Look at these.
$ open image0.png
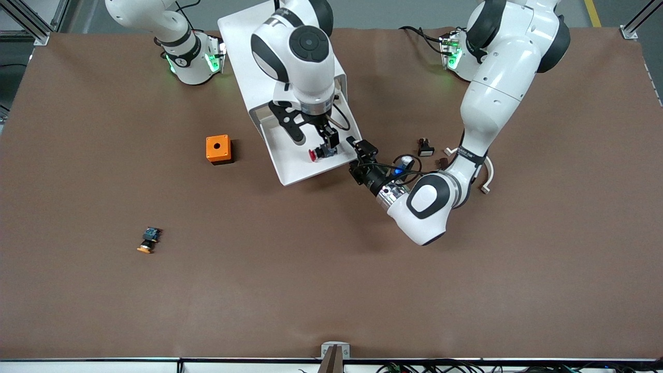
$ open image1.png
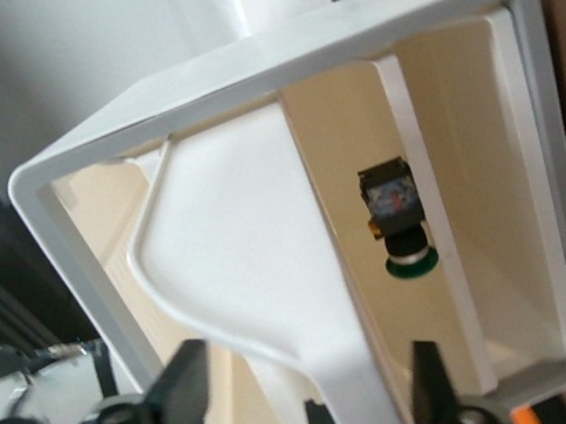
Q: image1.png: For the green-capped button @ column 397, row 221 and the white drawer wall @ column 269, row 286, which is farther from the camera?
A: The green-capped button is the more distant one.
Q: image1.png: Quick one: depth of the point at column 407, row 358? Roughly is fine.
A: It's roughly 0.41 m from the lens.
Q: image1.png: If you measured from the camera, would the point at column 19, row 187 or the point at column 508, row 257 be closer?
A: The point at column 19, row 187 sits closer.
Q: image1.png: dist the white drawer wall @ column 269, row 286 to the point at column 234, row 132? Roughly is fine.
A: It's about 0.13 m.
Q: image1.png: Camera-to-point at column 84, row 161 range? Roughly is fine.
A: I'd say 0.28 m.
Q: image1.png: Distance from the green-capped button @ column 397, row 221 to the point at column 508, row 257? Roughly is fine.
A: 0.13 m
